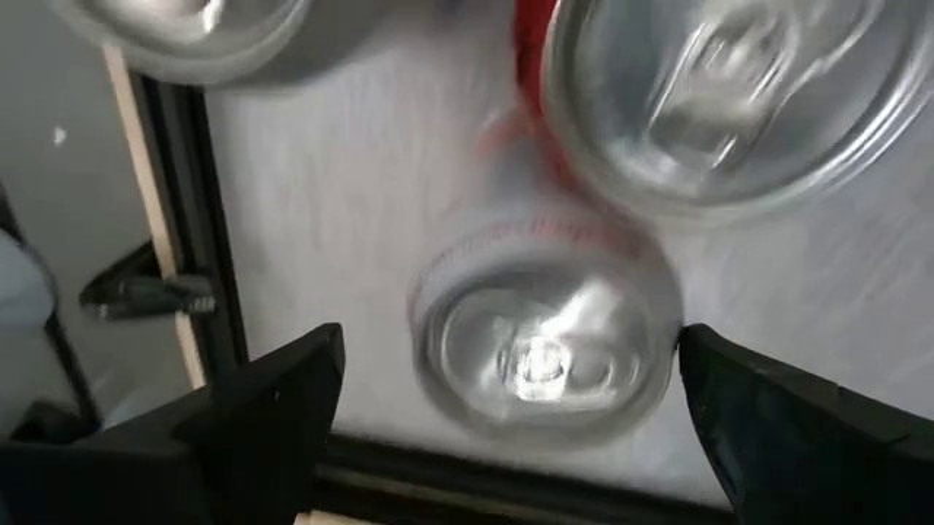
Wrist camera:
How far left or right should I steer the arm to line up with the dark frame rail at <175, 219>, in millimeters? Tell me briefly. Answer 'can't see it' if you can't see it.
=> Around 158 millimetres left.
